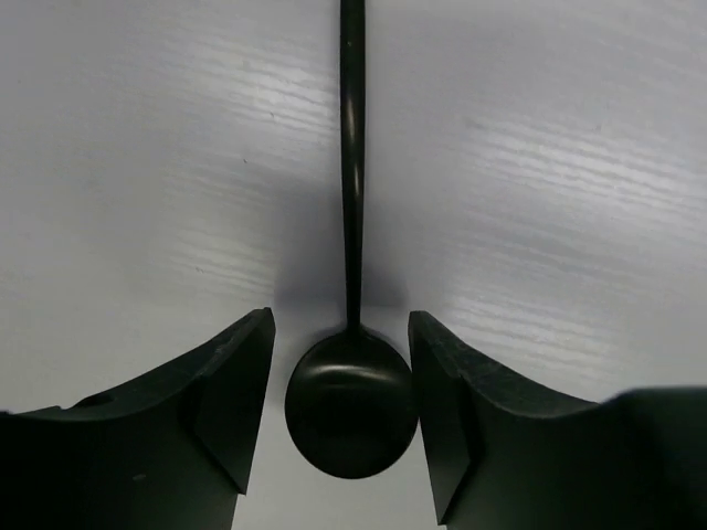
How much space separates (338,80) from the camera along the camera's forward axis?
12.7 cm

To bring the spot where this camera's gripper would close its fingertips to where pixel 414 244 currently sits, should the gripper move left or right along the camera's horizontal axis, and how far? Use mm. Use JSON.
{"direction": "right", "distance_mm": 25}

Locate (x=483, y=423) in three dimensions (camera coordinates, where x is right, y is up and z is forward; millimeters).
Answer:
(23, -27, 77)

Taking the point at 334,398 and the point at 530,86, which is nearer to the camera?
the point at 530,86

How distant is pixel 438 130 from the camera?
0.431 ft

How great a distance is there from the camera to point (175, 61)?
5.00 inches

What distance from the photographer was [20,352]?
6.66 inches

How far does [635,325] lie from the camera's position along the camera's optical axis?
15.4 cm

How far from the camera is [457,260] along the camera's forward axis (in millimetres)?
147

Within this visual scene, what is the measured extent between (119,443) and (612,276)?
15.1 centimetres

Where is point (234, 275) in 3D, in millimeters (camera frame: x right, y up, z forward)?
(-43, -1, 152)

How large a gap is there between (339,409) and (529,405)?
3.70 inches

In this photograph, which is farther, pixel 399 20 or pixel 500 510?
pixel 399 20

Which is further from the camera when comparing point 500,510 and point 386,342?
point 386,342

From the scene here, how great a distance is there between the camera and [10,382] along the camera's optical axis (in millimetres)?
175

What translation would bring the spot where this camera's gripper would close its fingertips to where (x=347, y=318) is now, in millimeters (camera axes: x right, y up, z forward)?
(3, -1, 5)

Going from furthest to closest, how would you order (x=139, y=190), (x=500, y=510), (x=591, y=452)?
(x=139, y=190) > (x=500, y=510) > (x=591, y=452)

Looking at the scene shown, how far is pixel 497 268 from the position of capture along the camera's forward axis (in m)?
0.148

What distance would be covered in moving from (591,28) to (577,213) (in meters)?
0.053

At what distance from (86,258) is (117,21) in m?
0.079

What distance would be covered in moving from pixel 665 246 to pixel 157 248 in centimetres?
17.2

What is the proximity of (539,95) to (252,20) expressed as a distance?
0.086 meters

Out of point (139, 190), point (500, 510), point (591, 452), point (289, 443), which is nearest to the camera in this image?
point (591, 452)

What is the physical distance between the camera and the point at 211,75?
0.420ft

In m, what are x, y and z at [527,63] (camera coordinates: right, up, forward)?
(0.049, 0.060, 0.123)

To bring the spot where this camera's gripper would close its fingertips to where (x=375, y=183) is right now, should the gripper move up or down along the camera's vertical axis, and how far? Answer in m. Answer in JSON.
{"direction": "up", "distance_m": 0.044}

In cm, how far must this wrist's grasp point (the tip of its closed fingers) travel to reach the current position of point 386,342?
2.1
